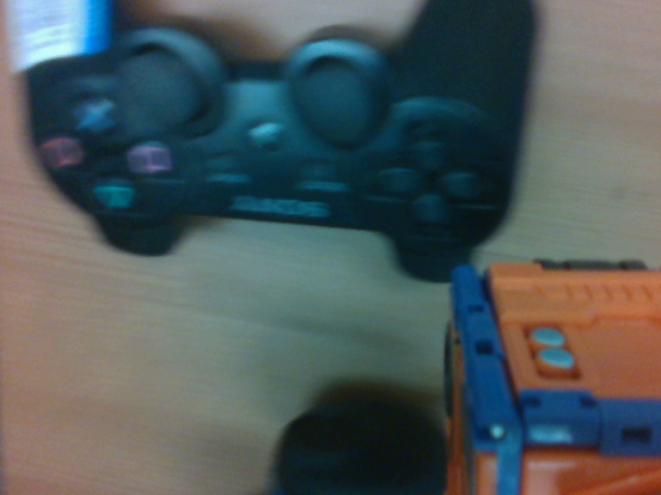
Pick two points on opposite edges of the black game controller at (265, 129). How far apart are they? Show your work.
Actual size ≈ 13.8 cm
Edges: (32, 129), (520, 129)
Size in pixels = 520 - 32 = 488 px
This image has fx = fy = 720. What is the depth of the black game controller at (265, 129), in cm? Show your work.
Distance from the camera = focal length · actual size / size in pixels = 720 · 13.8 / 488 = 20.4 cm
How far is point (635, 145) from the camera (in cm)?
22.4
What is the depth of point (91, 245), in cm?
24.6
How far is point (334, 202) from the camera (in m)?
0.209
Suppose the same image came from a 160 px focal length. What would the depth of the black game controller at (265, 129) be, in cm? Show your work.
Distance from the camera = focal length · actual size / size in pixels = 160 · 13.8 / 488 = 4.5 cm
